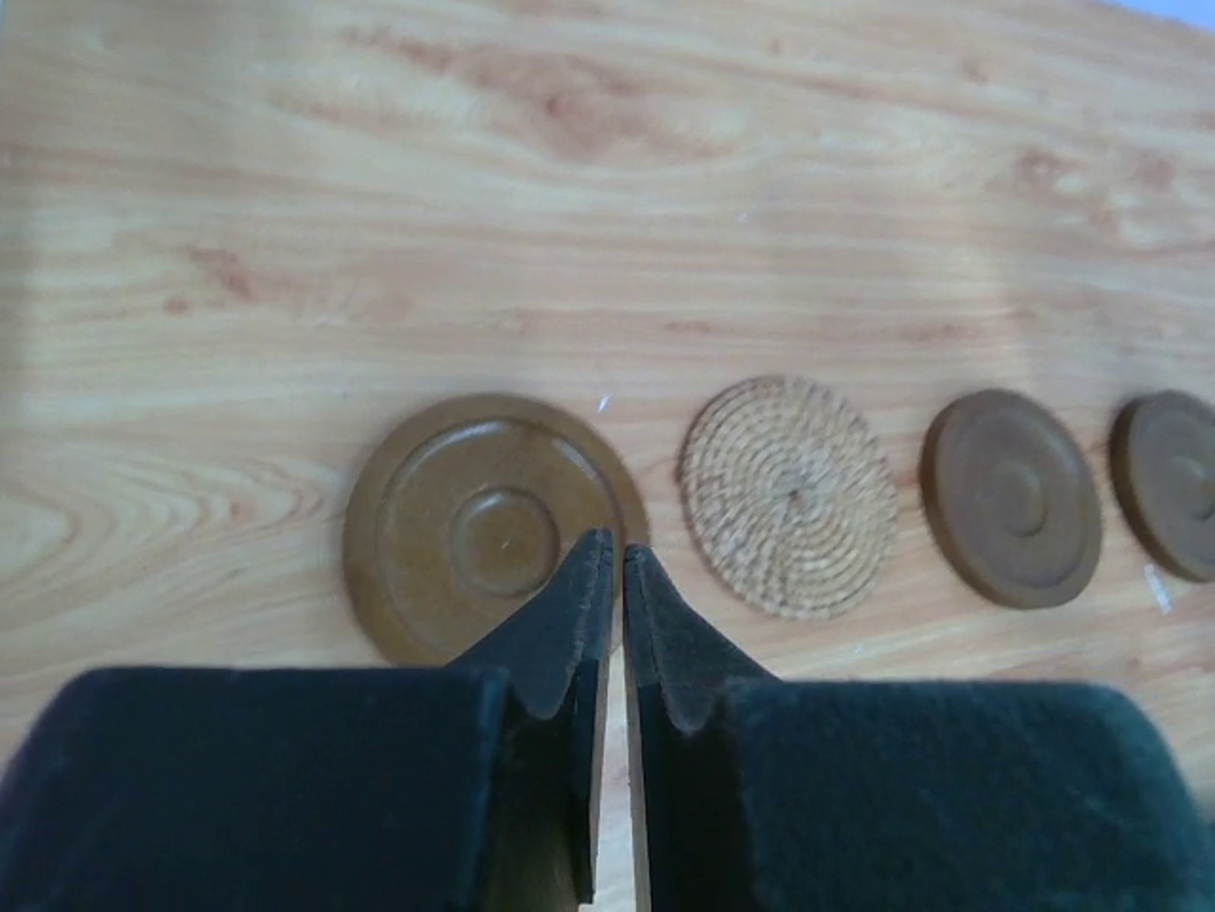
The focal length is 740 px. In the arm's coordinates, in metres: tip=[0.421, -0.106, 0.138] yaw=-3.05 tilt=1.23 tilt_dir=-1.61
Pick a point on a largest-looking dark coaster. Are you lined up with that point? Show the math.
Largest-looking dark coaster: pixel (469, 504)
Spot straight below the gripper: (494, 622)
Offset right in the picture ≈ -0.012 m
Offset up in the picture ≈ 0.040 m
Picture right, in the arm's axes = (cos(yaw), sin(yaw)) = (cos(-3.05), sin(-3.05)) = (-0.996, -0.091)
Picture up, in the arm's axes = (-sin(yaw), cos(yaw)) = (0.091, -0.996)
Move = offset right × picture right + offset up × picture up = -0.012 × (-0.996, -0.091) + 0.040 × (0.091, -0.996) = (0.016, -0.039) m
Target = tip + move = (0.421, -0.106) + (0.016, -0.039) = (0.437, -0.145) m
Distance to move = √(0.016² + (-0.039)²) = 0.042 m
Lined up (within 0.02 m)? 0.042 ≥ 0.02, so no
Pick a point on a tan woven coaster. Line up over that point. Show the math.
Tan woven coaster: pixel (790, 498)
Spot straight below the gripper: (494, 622)
Offset right in the picture ≈ 0.121 m
Offset up in the picture ≈ 0.059 m
Picture right, in the arm's axes = (cos(yaw), sin(yaw)) = (cos(-3.05), sin(-3.05)) = (-0.996, -0.091)
Picture up, in the arm's axes = (-sin(yaw), cos(yaw)) = (0.091, -0.996)
Move = offset right × picture right + offset up × picture up = 0.121 × (-0.996, -0.091) + 0.059 × (0.091, -0.996) = (-0.115, -0.070) m
Target = tip + move = (0.421, -0.106) + (-0.115, -0.070) = (0.306, -0.176) m
Distance to move = √((-0.115)² + (-0.070)²) = 0.135 m
Lined up already (within 0.02 m)? 0.135 ≥ 0.02, so no
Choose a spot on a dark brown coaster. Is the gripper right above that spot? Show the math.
Dark brown coaster: pixel (1007, 479)
Spot straight below the gripper: (494, 622)
Offset right in the picture ≈ 0.245 m
Offset up in the picture ≈ 0.084 m
Picture right, in the arm's axes = (cos(yaw), sin(yaw)) = (cos(-3.05), sin(-3.05)) = (-0.996, -0.091)
Picture up, in the arm's axes = (-sin(yaw), cos(yaw)) = (0.091, -0.996)
Move = offset right × picture right + offset up × picture up = 0.245 × (-0.996, -0.091) + 0.084 × (0.091, -0.996) = (-0.236, -0.106) m
Target = tip + move = (0.421, -0.106) + (-0.236, -0.106) = (0.185, -0.212) m
Distance to move = √((-0.236)² + (-0.106)²) = 0.259 m
Lined up (within 0.02 m)? 0.259 ≥ 0.02, so no
